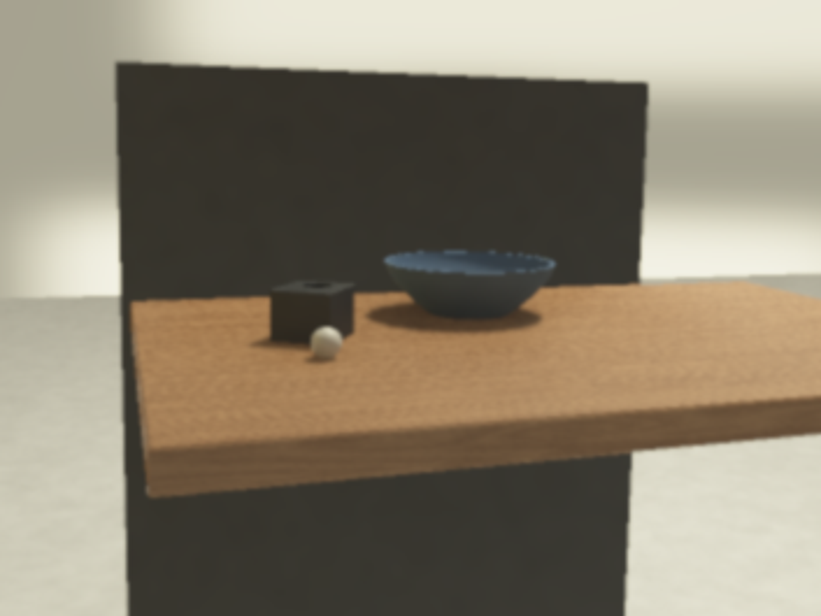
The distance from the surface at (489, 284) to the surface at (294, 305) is 19.7 centimeters.
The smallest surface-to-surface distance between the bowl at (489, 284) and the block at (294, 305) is 7.6 centimeters.
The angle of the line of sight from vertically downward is 80°.
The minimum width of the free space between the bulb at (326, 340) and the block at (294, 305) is 1.5 centimeters.
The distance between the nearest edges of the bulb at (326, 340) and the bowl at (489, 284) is 14.6 centimeters.
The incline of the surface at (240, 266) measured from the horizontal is 90°.
